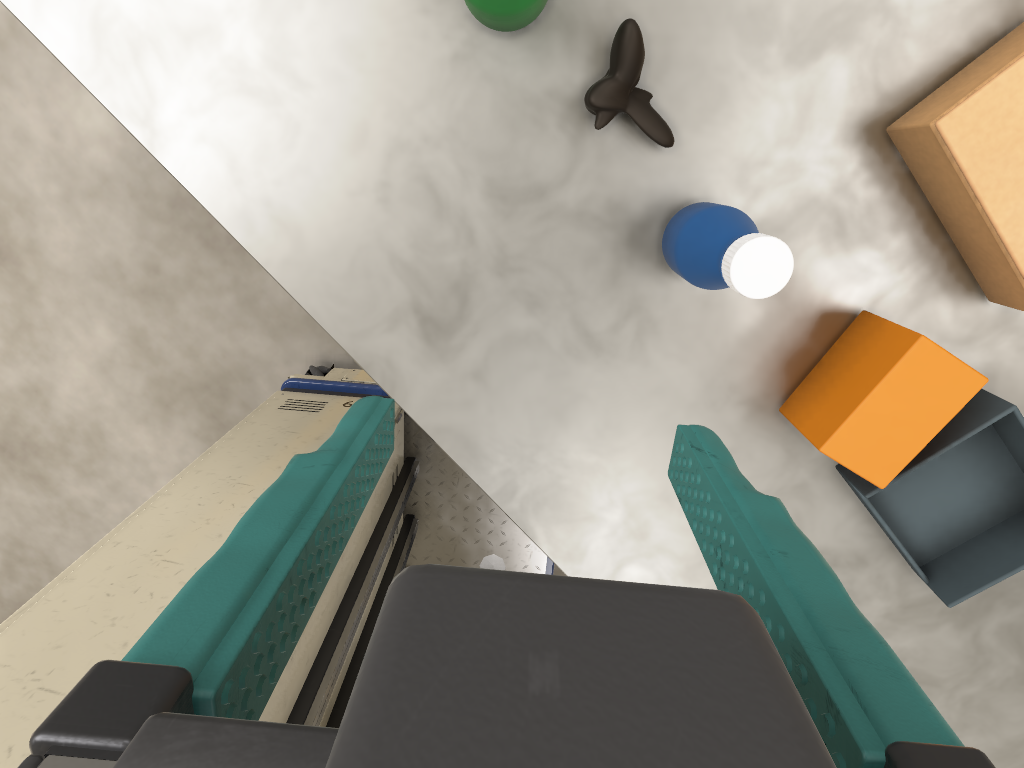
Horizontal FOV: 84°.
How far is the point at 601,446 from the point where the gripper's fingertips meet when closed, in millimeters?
335

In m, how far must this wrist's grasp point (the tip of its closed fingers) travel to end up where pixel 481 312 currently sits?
0.299

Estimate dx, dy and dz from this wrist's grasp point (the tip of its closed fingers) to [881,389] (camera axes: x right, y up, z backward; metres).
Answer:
(0.243, 0.012, -0.219)

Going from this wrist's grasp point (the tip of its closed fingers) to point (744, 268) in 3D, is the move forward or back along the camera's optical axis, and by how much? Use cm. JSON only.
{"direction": "forward", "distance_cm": 14.1}

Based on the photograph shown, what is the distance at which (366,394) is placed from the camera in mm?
1155

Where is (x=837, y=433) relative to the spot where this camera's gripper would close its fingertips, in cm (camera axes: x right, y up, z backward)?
(22.1, -1.9, -23.1)

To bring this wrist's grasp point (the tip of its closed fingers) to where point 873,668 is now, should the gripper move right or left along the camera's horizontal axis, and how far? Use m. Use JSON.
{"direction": "right", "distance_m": 0.046}

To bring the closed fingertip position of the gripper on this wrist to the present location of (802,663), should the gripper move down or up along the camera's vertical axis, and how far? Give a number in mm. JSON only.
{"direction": "down", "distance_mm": 27}

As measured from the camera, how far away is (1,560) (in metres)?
1.546

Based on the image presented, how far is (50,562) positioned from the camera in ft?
5.059

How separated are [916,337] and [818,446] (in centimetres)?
9.4

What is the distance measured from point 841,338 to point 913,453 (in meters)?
0.099

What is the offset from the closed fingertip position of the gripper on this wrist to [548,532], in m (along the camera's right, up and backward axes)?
(0.027, -0.121, -0.358)

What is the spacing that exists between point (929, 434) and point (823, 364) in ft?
0.282

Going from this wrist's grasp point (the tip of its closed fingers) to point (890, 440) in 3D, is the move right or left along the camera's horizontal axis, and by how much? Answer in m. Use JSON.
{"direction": "right", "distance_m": 0.258}

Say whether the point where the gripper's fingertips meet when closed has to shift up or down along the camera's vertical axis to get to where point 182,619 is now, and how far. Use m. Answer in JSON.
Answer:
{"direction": "down", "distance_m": 0.018}

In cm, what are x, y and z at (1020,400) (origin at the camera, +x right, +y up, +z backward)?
(41.1, -1.3, -46.3)

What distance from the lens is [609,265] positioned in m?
0.439

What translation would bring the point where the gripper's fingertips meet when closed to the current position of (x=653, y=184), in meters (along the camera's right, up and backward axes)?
(0.097, 0.161, -0.250)

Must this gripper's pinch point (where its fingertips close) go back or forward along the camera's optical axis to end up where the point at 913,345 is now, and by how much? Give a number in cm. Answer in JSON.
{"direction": "forward", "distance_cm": 20.8}
